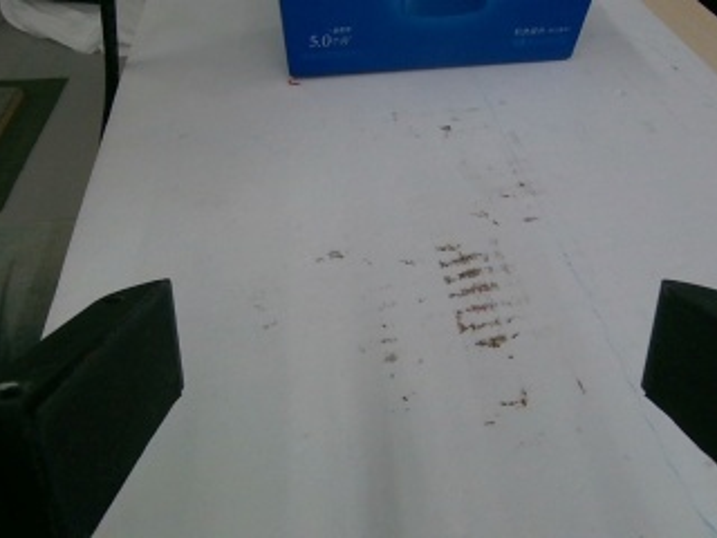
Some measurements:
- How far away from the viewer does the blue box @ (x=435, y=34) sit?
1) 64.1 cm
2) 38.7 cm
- 2)
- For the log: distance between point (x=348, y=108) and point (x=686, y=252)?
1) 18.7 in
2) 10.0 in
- 2)
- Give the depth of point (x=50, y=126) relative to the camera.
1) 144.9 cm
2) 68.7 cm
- 1)
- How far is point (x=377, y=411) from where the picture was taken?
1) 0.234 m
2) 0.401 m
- 1)
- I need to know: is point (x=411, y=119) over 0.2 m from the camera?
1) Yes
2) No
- 1)
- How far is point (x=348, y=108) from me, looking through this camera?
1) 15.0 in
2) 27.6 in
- 1)
